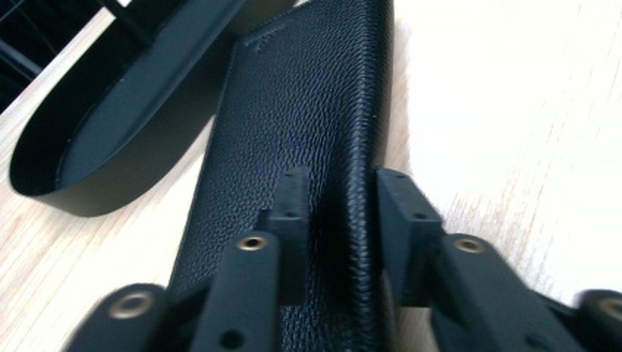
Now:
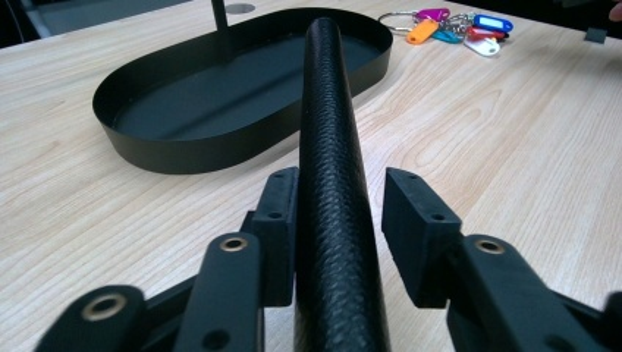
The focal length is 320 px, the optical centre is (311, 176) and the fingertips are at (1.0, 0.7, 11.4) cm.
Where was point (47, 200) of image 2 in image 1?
[13, 286]
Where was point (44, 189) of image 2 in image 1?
[11, 275]
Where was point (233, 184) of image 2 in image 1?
[169, 197]
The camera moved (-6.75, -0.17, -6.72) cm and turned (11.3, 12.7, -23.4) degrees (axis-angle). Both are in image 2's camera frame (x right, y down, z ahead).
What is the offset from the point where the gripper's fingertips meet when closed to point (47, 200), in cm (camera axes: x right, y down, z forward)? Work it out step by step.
Match in image 1: (13, 286)
Lens distortion: small
With the camera's turn undone = (13, 286) rotated by (-11.3, -12.7, 23.4) degrees = (-231, 207)
Disparity in x = -231 - 47 = -278 px
Pixels from centre = -231 - 311 = -542 px
Depth = (focal length * move right - pixels from centre * move ahead) / disparity = (320 * (-6.75) - (-542) * (-6.72)) / (-278) = (-2160 - 3642.24) / (-278) = -5802.24 / (-278) = 20.9 cm
Right of the camera: about -17.5 cm
Down from the camera: about 1.6 cm
From the fingertips = (right, down, depth) - fingertips = (-17.5, 1.6, 20.9) - (1.0, 0.7, 11.4) = (-18.5, 0.9, 9.5) cm
Between the fingers? no
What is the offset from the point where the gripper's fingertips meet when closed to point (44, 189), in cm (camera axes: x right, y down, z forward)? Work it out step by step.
Match in image 1: (11, 275)
Lens distortion: small
With the camera's turn undone = (11, 275) rotated by (-11.3, -12.7, 23.4) degrees = (-222, 192)
Disparity in x = -222 - 44 = -266 px
Pixels from centre = -222 - 311 = -533 px
Depth = (focal length * move right - pixels from centre * move ahead) / disparity = (320 * (-6.75) - (-533) * (-6.72)) / (-266) = (-2160 - 3581.76) / (-266) = -5741.76 / (-266) = 21.6 cm
Right of the camera: about -18.2 cm
Down from the camera: about 0.9 cm
From the fingertips = (right, down, depth) - fingertips = (-18.2, 0.9, 21.6) - (1.0, 0.7, 11.4) = (-19.2, 0.2, 10.2) cm
Between the fingers? no
